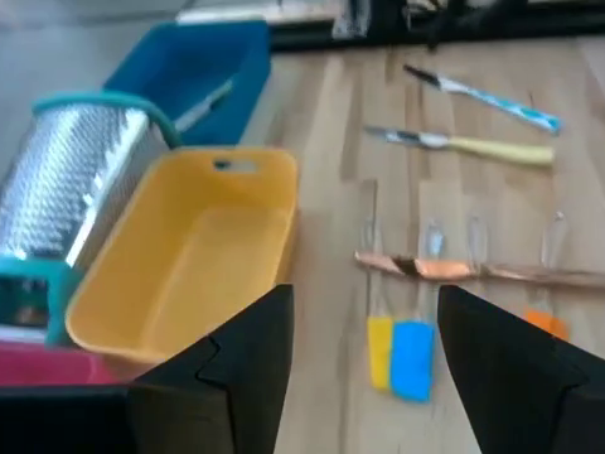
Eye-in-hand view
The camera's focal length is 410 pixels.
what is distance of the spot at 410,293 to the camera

0.353 metres.

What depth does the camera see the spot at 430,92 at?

0.523 metres.

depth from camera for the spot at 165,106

0.605 metres.

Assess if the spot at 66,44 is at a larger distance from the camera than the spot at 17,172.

Yes.

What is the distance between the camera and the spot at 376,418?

0.295 metres.

